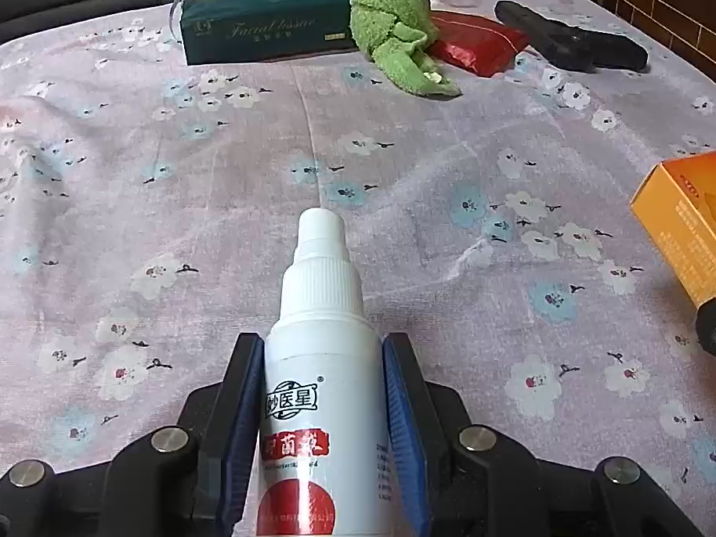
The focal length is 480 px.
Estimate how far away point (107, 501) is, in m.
0.060
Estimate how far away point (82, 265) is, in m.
0.214
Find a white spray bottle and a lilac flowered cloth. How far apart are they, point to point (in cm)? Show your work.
White spray bottle: at (324, 516), depth: about 8.3 cm
Lilac flowered cloth: at (59, 250), depth: about 22.2 cm
Difference across the image: about 14.3 cm
Depth difference = 22.2 - 8.3 = 13.9 cm
Distance = sqrt(difference across the image^2 + depth difference^2) = sqrt(14.3^2 + 13.9^2) = 19.9 cm
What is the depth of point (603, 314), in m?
0.178
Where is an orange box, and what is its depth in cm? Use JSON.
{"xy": [703, 215], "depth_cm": 11.9}
